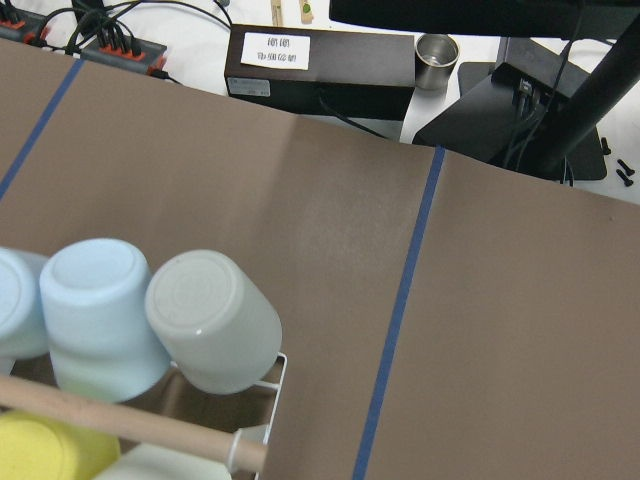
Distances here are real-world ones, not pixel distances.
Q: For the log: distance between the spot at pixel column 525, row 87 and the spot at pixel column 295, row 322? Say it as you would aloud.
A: sixteen inches
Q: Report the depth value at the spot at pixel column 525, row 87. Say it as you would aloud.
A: twenty-two inches
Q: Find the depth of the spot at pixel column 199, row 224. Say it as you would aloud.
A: seventeen inches
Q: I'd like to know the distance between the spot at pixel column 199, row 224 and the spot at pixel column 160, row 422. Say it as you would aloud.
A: ten inches
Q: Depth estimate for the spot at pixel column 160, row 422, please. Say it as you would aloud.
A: nine inches
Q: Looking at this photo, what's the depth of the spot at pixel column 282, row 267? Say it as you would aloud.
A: seventeen inches
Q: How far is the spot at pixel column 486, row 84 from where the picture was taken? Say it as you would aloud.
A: twenty-three inches
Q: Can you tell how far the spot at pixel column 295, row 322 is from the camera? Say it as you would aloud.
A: sixteen inches
